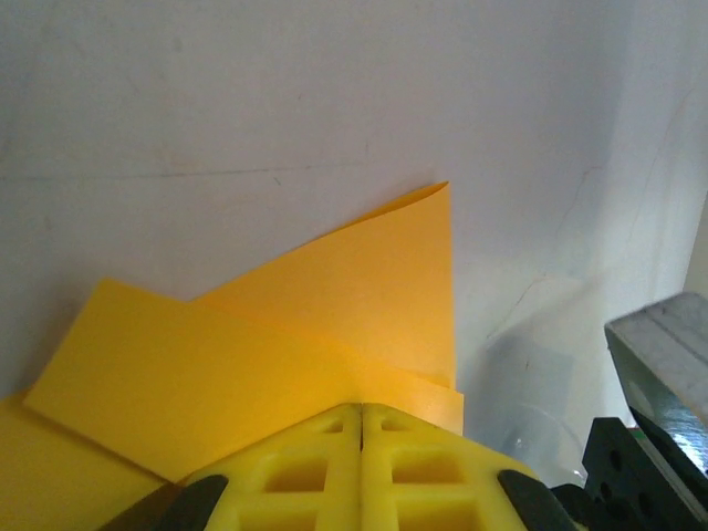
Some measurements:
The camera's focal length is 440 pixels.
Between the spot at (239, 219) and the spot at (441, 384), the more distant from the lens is the spot at (441, 384).
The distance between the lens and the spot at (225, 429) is 69 millimetres.
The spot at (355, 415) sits 84 millimetres from the camera.
